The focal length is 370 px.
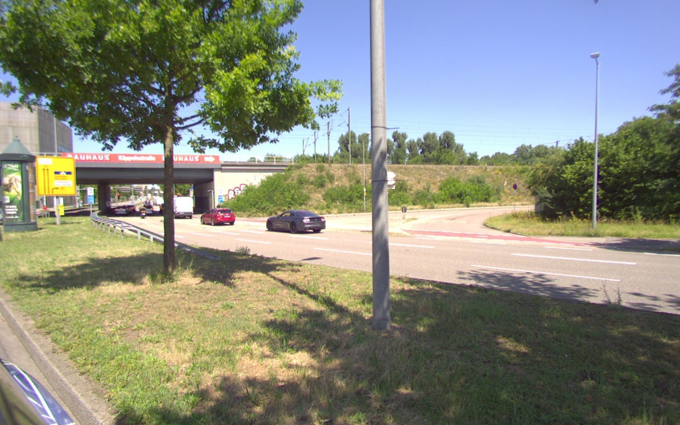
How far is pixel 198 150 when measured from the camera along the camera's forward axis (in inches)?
252

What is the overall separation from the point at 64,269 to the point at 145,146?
11.7ft

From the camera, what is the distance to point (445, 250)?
13302 mm

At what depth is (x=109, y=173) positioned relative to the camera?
4721 centimetres

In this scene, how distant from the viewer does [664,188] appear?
818 inches

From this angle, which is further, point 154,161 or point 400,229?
point 154,161

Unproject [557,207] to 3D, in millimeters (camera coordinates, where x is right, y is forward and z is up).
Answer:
(14034, 24296, 295)

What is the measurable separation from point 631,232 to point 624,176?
5.57 metres

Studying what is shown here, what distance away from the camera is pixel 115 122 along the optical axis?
5540 millimetres

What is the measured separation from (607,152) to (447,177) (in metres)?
34.9

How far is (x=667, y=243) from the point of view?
15.1 metres

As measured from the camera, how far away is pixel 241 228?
2928cm

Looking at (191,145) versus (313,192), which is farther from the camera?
(313,192)

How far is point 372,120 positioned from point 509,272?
640 centimetres

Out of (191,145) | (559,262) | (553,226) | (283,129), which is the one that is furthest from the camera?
(553,226)

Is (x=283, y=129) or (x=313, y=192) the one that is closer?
(x=283, y=129)

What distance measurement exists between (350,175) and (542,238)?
112ft

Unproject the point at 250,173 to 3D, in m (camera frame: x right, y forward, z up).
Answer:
(-12.42, 51.05, 5.22)

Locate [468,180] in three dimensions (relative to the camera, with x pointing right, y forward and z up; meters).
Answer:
(19.52, 57.06, 4.76)

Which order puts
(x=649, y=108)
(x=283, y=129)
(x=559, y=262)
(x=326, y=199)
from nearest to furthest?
(x=283, y=129), (x=559, y=262), (x=649, y=108), (x=326, y=199)

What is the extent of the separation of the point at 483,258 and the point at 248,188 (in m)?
40.8

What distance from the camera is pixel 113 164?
4541 cm

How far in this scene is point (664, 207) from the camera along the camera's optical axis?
2058cm
